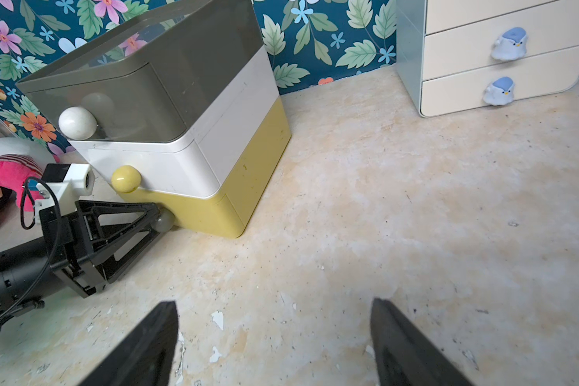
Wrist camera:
Prompt: How far does the grey knob at (x=166, y=222) sit to either side of the jaws? No need to be exact. Reply in plain English.
Response: Probably 13 cm left.

Prompt: How far forward, along the gripper's axis, is the grey knob at (x=166, y=222) from the tips of the jaws? No need to be exact. Reply in plain English.
Response: 20 cm along the approach axis.

